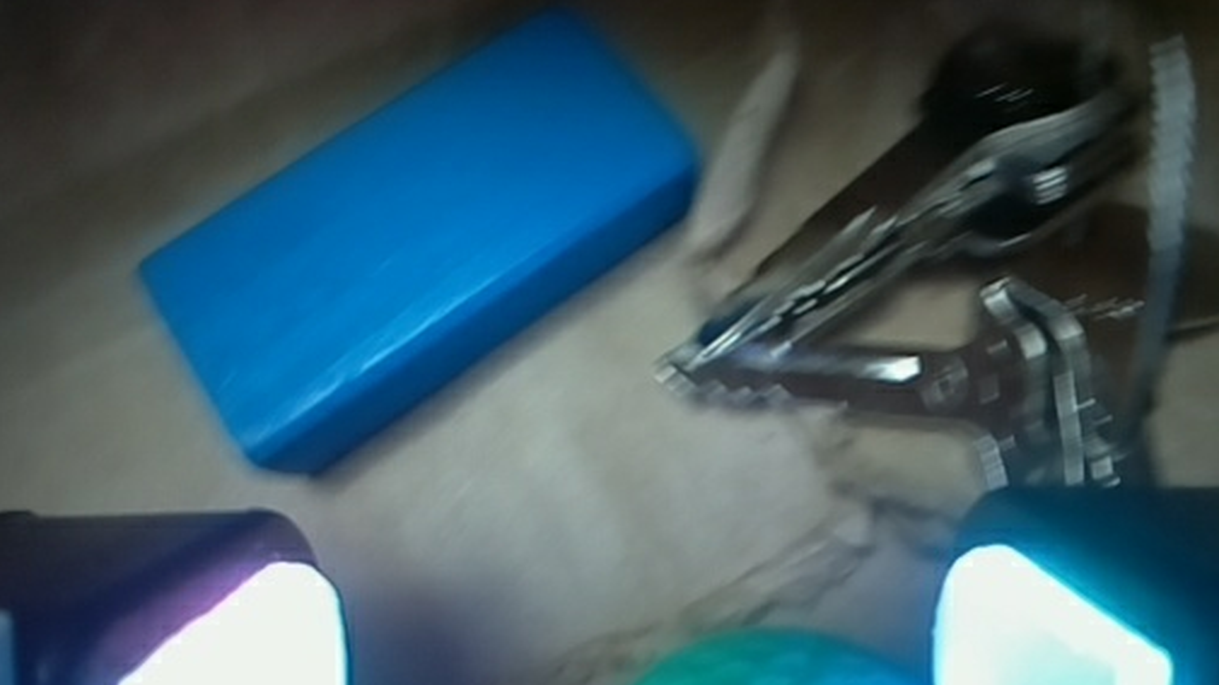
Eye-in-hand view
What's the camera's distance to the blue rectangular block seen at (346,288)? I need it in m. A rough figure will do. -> Its depth is about 0.09 metres.
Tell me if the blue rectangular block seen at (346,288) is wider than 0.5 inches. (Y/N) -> Y
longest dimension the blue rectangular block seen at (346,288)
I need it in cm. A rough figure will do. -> Probably 6 centimetres.
